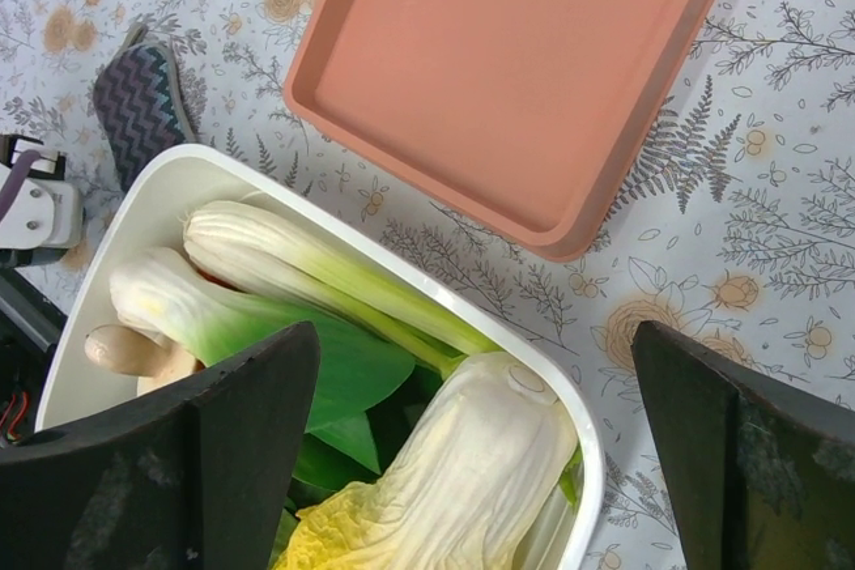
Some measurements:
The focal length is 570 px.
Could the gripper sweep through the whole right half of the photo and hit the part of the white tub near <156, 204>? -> No
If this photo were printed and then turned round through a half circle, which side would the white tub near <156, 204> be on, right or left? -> Right
